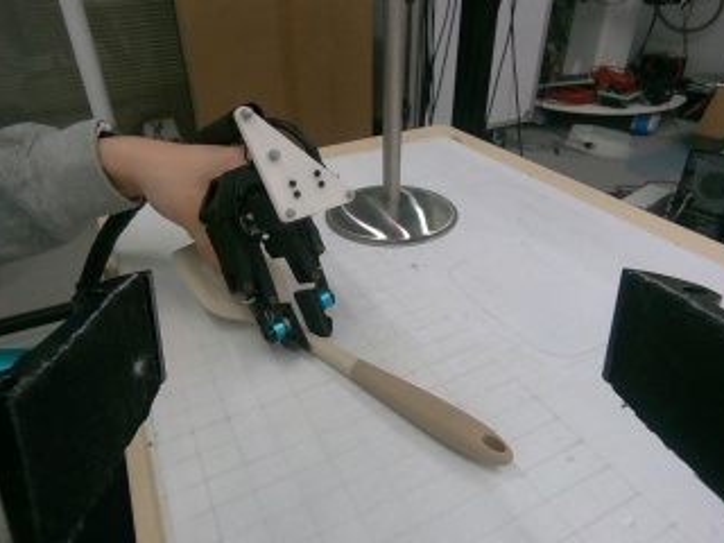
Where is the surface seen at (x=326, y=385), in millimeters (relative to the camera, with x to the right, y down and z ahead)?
(-25, 80, 343)

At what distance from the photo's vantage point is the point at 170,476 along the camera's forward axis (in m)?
0.284

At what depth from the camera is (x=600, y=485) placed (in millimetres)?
279

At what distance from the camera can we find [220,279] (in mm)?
402

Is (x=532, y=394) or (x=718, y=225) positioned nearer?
(x=532, y=394)

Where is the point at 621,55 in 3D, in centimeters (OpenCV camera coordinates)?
(149.1, -125.0, 292.7)

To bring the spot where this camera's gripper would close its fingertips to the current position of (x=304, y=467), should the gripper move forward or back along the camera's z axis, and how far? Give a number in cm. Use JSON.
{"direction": "forward", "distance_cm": 17.6}

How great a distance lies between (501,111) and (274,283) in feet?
7.551

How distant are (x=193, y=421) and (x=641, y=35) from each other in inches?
147.57

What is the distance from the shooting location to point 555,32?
2941 millimetres

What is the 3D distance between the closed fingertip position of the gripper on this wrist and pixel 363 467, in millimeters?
207

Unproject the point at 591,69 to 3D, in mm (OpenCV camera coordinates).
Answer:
(1319, -1169, 2913)

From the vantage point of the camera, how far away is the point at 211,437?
1.003ft

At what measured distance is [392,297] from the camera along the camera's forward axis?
0.429 metres

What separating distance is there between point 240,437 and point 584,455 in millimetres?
206

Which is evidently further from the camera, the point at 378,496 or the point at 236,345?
the point at 236,345

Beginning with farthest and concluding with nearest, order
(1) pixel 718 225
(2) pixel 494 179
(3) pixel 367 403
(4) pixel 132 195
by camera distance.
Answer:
(1) pixel 718 225, (2) pixel 494 179, (4) pixel 132 195, (3) pixel 367 403

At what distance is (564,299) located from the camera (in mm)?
424

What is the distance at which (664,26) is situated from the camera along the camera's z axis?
312.8 centimetres

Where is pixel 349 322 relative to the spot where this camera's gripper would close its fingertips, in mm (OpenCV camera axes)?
(-12, 35, 289)

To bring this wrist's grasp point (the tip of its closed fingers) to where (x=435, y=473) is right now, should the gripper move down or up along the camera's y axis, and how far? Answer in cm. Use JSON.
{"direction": "down", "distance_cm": 11.0}

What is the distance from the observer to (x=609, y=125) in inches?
110.14

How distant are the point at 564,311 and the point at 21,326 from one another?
1592 mm

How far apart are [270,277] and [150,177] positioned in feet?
0.377

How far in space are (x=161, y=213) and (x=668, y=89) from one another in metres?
3.247

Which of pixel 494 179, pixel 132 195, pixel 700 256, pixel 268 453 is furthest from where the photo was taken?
pixel 494 179

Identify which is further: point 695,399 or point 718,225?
point 718,225
